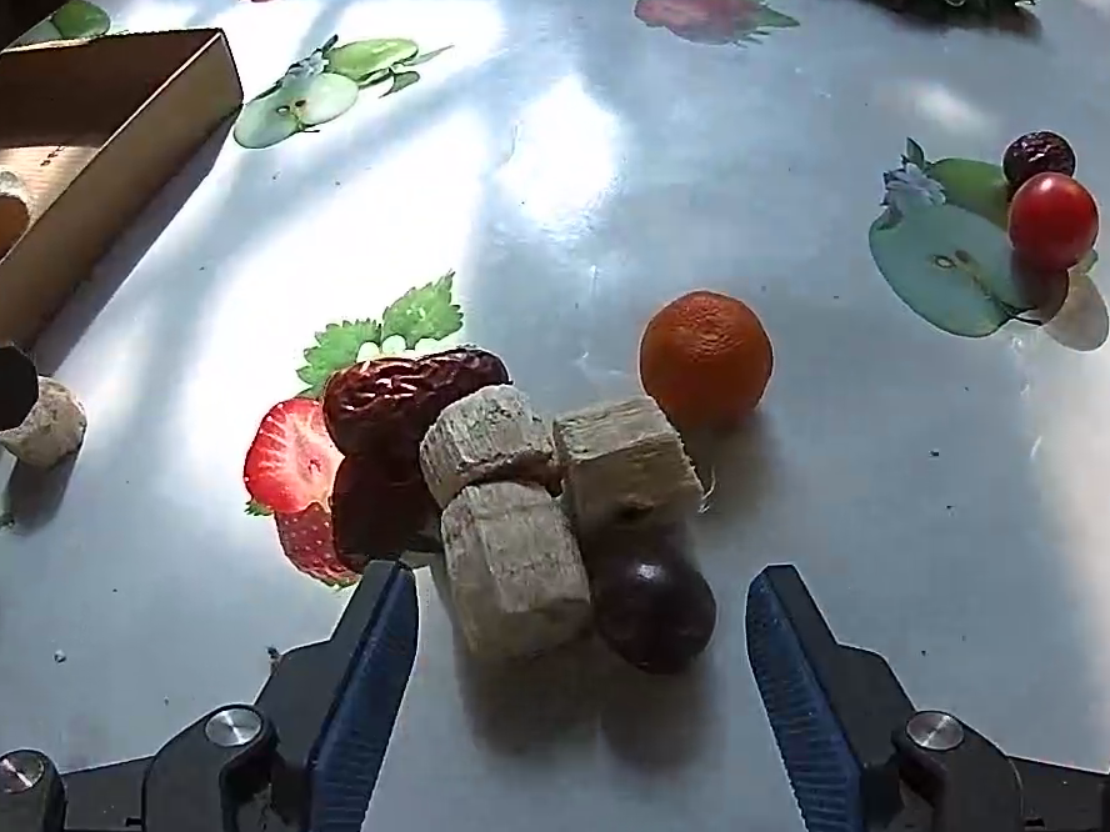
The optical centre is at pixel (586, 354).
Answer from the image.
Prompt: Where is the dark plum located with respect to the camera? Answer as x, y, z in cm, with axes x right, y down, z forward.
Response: (1.4, 3.9, 13.6)

